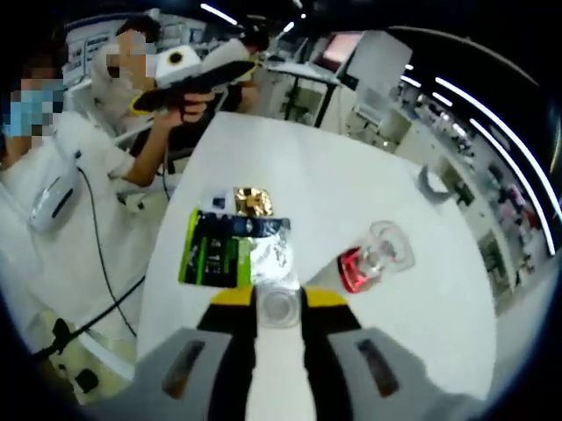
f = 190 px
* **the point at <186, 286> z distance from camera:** 19.7 cm
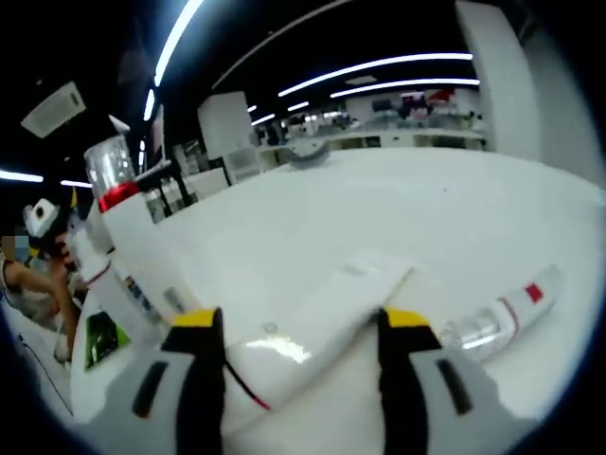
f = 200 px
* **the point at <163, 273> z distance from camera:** 11.8 cm
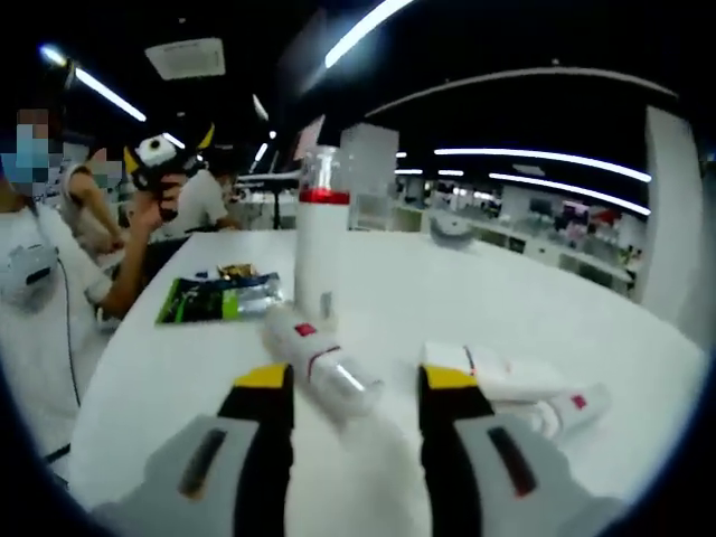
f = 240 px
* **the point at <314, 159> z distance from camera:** 17.5 cm
